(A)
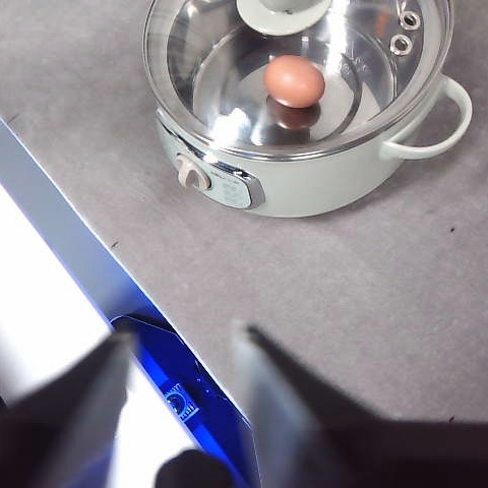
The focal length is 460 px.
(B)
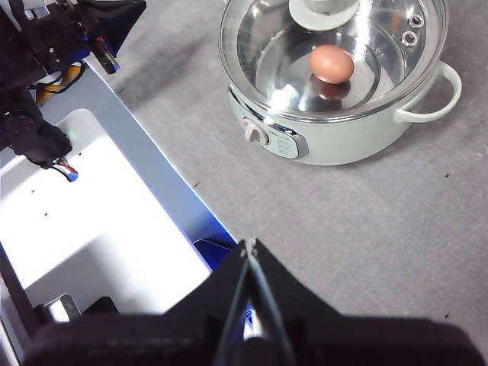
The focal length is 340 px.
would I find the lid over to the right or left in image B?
right
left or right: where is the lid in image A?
right
